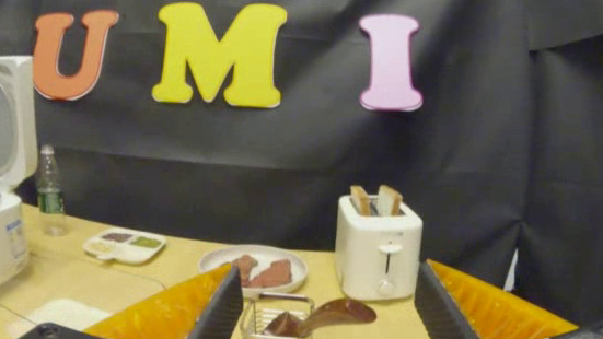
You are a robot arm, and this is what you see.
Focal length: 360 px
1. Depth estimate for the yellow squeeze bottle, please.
can't see any yellow squeeze bottle
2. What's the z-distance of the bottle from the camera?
about 643 millimeters
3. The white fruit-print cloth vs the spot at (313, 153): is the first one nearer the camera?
not found
